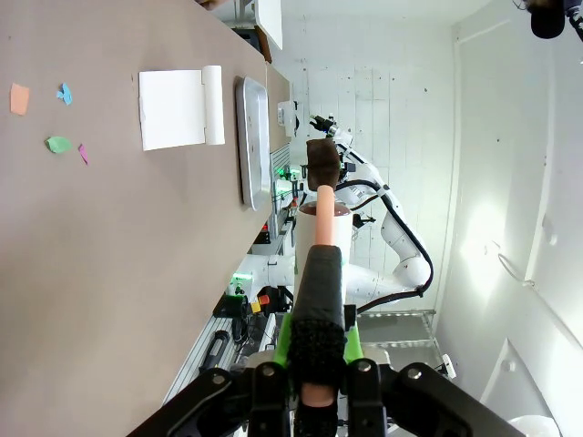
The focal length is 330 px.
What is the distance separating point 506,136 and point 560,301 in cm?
152.2

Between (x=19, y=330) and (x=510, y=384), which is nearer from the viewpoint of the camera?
(x=19, y=330)

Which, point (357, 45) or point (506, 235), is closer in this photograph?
point (506, 235)

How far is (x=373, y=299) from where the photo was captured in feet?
3.706

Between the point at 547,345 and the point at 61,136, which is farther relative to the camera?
the point at 547,345

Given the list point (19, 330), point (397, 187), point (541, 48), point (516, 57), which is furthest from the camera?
point (397, 187)

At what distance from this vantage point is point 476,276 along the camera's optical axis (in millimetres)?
3158

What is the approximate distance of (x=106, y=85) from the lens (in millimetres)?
297

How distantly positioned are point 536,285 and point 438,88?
8.247 ft

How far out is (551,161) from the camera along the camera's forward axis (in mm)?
1833

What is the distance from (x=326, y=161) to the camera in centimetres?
96.3

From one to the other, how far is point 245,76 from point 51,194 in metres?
0.743

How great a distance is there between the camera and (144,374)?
370 mm

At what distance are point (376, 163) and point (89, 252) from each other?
3.859 metres

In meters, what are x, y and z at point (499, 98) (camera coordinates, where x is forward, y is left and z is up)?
(2.462, -1.908, 1.145)

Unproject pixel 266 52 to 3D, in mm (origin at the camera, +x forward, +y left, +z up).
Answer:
(3396, 285, 1938)

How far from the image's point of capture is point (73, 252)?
0.860ft

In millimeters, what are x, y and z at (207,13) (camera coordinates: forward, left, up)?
(556, 170, 423)

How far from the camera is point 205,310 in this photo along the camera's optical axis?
595 mm

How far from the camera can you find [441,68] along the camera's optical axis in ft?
10.985

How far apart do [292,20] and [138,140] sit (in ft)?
12.586

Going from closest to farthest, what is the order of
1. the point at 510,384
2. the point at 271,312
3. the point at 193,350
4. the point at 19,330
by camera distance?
the point at 19,330
the point at 193,350
the point at 271,312
the point at 510,384

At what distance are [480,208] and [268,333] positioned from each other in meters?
2.751
